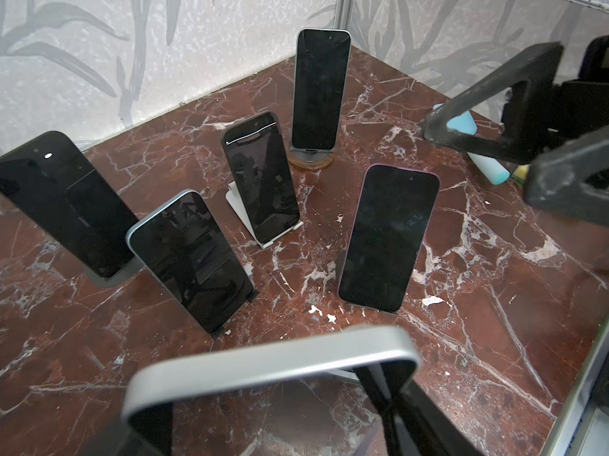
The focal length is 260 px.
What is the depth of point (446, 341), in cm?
30.6
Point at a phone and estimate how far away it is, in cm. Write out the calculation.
Location: (399, 192)
Endpoints: (371, 307), (405, 169)
Size in the image = √((405 - 371)² + (307 - 169)²) = 142 px
True size ≈ 14.4 cm
Distance = focal length · true size / size in the image = 260 · 14.4 / 142 = 26.4 cm
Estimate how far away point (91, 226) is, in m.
0.281
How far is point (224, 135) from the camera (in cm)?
26.9
